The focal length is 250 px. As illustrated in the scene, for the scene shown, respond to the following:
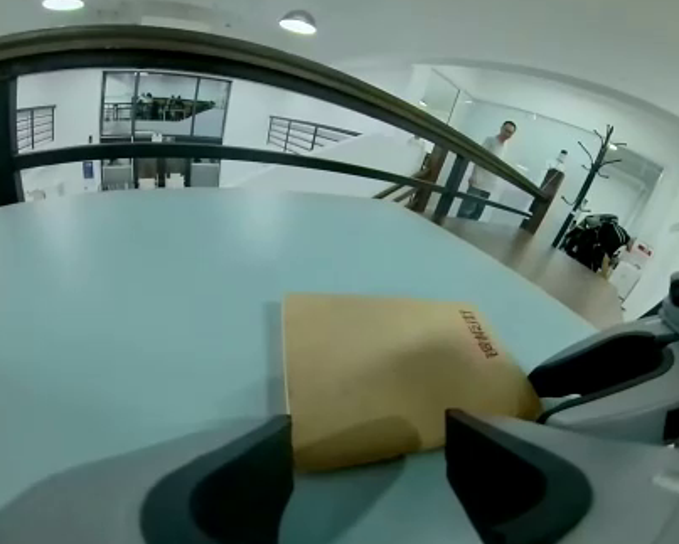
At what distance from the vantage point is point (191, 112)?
5621mm

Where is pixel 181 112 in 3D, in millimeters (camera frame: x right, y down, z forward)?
(-4040, -4067, 5480)

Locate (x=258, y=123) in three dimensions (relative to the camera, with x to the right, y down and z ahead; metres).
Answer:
(-2.299, -4.147, 6.587)

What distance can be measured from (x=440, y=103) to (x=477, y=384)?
5368 mm

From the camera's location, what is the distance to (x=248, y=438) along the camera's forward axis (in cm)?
6.3

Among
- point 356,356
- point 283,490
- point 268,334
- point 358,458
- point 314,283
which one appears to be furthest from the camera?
point 314,283

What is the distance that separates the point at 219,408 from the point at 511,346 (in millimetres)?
252

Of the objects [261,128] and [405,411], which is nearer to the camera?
[405,411]

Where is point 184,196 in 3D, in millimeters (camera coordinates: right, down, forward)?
(-233, -116, 353)

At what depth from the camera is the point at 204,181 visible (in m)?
6.521

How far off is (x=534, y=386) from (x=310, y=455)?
167mm

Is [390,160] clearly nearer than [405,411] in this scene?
No

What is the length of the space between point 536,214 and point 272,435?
2.723 metres

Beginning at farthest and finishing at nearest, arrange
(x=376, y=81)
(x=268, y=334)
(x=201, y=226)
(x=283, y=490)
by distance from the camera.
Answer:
1. (x=376, y=81)
2. (x=201, y=226)
3. (x=268, y=334)
4. (x=283, y=490)

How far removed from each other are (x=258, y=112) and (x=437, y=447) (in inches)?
320.27

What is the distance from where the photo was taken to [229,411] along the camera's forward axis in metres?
0.114

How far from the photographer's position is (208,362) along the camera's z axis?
0.446ft

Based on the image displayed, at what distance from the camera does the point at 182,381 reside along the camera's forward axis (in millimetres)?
121

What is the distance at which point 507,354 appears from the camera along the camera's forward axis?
173 mm

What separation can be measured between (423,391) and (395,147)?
10.092ft

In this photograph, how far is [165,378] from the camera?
0.120m

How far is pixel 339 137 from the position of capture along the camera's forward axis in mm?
4922

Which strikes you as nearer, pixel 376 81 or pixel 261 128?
pixel 376 81
